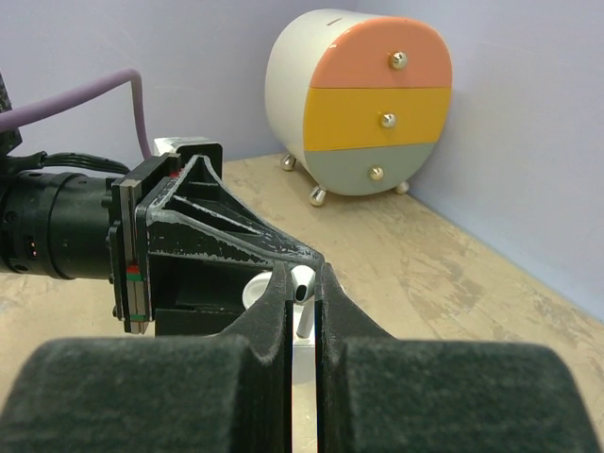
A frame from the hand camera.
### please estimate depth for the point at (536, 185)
0.470 m

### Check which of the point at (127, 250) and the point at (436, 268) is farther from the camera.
the point at (436, 268)

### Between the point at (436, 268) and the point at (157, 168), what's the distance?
0.366 m

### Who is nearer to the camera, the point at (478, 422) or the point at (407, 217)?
the point at (478, 422)

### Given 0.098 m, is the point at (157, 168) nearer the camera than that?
no

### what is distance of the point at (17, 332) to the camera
0.336 m

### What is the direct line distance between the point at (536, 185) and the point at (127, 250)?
0.486 m

